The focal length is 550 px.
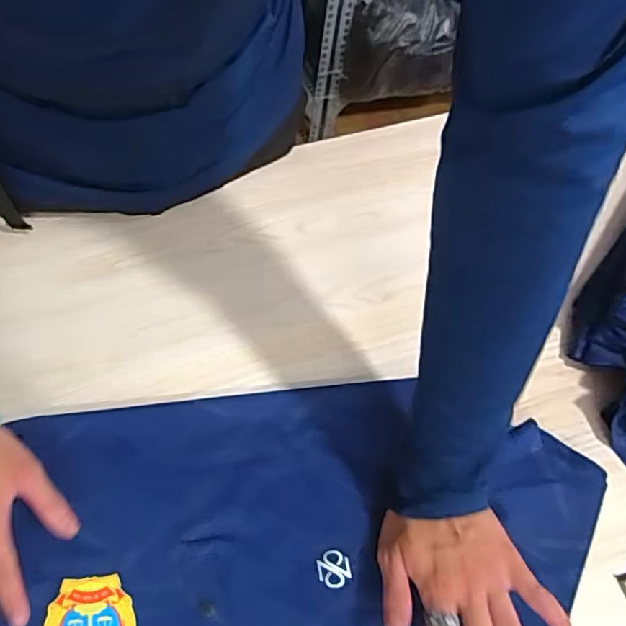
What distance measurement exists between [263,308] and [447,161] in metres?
0.284

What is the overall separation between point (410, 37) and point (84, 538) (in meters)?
1.415

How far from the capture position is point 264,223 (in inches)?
24.18

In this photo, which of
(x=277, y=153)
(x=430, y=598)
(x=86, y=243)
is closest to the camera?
(x=430, y=598)

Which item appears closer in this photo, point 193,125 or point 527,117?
point 527,117

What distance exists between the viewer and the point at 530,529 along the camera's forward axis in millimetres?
456

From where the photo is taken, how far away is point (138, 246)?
0.580 meters

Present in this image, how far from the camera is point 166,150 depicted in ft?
1.679

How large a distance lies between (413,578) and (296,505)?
109 mm

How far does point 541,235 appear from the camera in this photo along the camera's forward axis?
30.8 cm

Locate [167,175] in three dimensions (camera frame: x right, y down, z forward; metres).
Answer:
(-0.139, -0.125, 0.532)

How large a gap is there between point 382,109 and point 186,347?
1448 mm

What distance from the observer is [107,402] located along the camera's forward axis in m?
0.487

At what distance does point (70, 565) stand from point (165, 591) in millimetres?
84

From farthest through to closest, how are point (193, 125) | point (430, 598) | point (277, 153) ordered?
point (277, 153), point (193, 125), point (430, 598)

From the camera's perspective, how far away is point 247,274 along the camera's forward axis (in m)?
0.582

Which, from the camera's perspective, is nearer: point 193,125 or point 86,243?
point 193,125

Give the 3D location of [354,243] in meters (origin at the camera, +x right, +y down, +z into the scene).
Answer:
(0.039, -0.068, 0.617)

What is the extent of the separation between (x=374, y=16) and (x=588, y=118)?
1.305m

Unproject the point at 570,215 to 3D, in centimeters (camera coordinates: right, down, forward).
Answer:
(12.2, -4.4, 29.9)

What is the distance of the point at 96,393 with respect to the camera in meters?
0.492

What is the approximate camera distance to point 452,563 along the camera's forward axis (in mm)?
397
